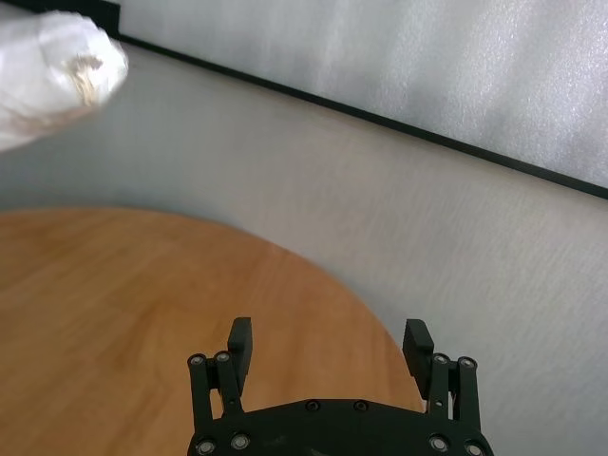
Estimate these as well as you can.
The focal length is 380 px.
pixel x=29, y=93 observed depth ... 6 inches
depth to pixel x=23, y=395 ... 11 inches
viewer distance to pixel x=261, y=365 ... 15 inches
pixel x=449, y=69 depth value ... 18 inches
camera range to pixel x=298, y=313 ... 19 inches
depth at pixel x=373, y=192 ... 22 inches
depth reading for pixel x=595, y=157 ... 16 inches
